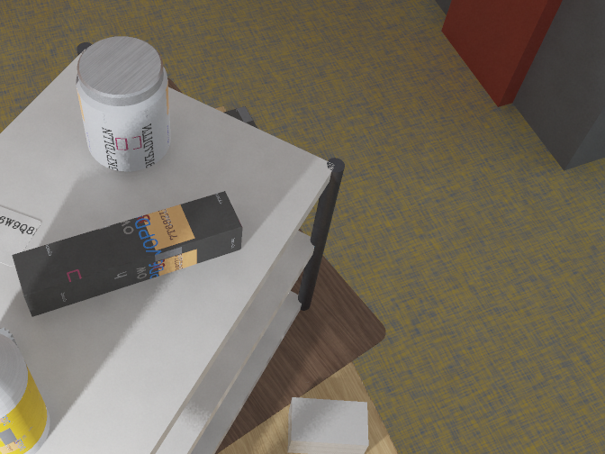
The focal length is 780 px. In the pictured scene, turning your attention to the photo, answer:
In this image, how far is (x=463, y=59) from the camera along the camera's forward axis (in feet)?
7.639

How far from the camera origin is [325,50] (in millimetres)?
2299

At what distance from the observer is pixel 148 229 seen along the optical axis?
2.272 ft

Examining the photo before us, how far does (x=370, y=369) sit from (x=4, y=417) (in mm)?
1288

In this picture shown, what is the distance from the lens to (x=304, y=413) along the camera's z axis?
0.933 m

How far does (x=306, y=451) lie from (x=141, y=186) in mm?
398

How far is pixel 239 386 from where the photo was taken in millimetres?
970

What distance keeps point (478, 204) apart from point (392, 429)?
664mm

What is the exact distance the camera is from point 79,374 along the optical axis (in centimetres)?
65.3

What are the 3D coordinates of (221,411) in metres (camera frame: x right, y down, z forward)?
(-0.099, 0.226, 0.950)

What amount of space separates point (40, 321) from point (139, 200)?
153 millimetres

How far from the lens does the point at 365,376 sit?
174.5 cm

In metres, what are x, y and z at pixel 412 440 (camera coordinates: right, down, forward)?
(0.236, 0.458, 1.675)

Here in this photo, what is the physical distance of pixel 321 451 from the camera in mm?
945

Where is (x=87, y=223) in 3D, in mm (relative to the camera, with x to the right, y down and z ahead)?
(-206, -3, 735)

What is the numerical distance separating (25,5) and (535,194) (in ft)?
5.113

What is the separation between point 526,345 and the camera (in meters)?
1.832

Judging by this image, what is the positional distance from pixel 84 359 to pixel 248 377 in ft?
1.139
